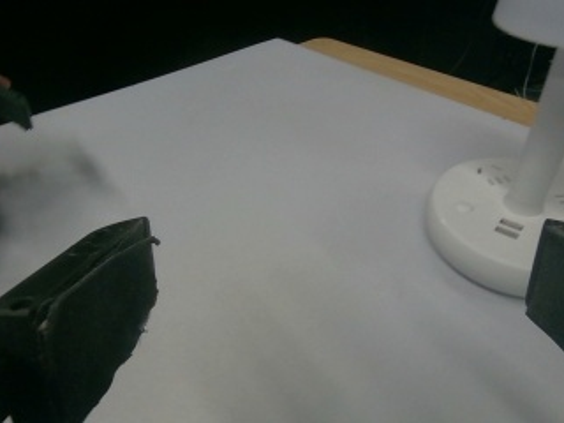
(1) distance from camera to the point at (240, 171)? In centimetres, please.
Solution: Approx. 35.7 centimetres.
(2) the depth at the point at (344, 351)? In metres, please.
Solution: Approx. 0.213 metres.
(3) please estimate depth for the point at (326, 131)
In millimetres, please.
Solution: Approx. 396 millimetres.
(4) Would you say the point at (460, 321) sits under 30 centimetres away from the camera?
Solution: Yes.
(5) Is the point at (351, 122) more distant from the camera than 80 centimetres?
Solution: No.
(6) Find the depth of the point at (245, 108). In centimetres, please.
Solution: Approx. 45.4 centimetres.
